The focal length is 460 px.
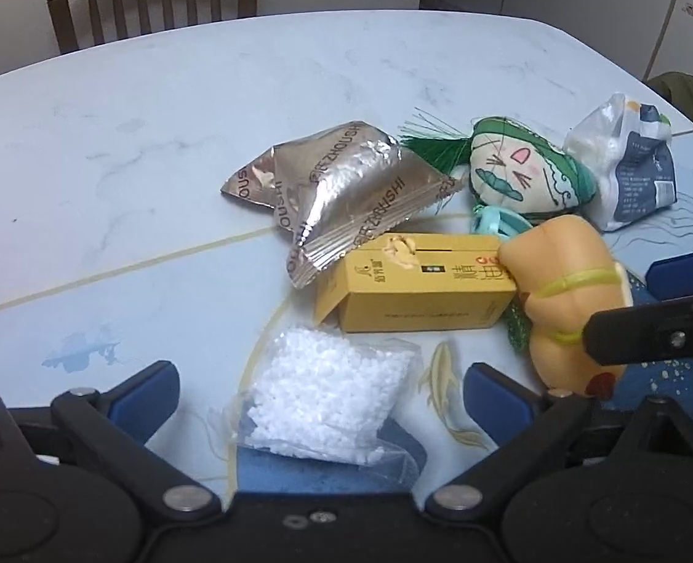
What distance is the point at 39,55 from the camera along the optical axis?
0.798 metres

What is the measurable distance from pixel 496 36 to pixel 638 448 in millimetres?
504

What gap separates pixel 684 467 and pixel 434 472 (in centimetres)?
11.2

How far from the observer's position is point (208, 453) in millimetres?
155

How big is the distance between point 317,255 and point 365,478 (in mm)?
87

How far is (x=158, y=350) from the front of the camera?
17.9cm

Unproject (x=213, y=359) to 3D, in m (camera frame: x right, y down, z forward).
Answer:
(-0.054, 0.032, 0.180)

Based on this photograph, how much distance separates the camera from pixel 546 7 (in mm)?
1945

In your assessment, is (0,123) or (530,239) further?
(0,123)

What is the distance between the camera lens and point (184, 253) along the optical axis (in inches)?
8.38

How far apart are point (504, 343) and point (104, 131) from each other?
280mm

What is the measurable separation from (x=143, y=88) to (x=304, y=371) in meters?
0.276

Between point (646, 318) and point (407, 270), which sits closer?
point (646, 318)

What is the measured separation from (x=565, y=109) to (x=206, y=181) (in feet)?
1.020

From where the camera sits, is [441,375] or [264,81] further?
[264,81]

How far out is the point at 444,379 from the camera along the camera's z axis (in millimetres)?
184

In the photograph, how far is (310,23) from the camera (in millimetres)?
412

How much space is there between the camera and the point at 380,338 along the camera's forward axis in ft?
0.635

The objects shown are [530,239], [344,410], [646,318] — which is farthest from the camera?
[530,239]

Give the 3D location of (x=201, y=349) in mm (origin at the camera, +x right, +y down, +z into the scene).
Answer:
(-60, 29, 182)

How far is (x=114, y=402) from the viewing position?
103mm

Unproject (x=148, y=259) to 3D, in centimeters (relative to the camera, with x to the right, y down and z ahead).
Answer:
(-9.6, -1.0, 20.8)

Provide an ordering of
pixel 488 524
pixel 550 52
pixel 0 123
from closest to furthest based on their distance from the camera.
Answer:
1. pixel 488 524
2. pixel 0 123
3. pixel 550 52
